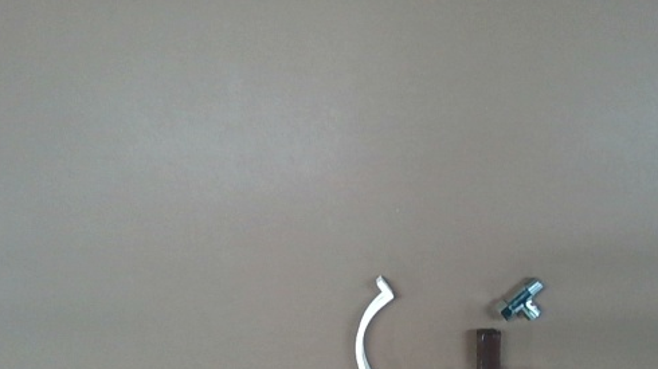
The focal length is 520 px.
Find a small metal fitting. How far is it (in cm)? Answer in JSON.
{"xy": [521, 303], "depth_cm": 60.7}
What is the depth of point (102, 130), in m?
0.640
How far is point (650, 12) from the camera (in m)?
0.565
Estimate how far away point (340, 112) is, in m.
0.611
